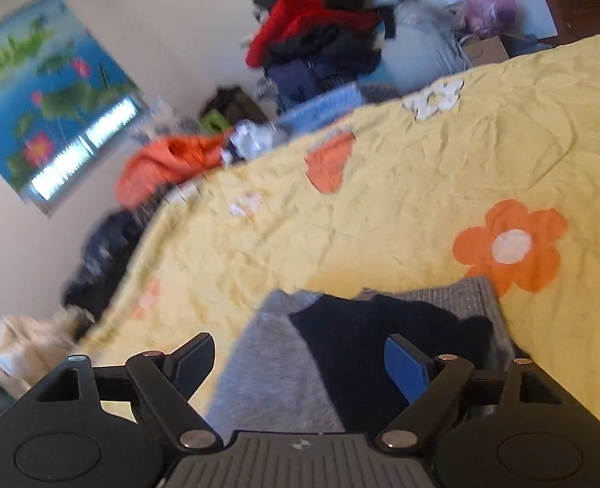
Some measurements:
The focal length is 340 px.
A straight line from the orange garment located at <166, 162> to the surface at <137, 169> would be 0.150m long.
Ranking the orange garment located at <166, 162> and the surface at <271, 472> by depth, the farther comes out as the orange garment located at <166, 162>.
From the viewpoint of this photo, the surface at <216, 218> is 0.596m away.
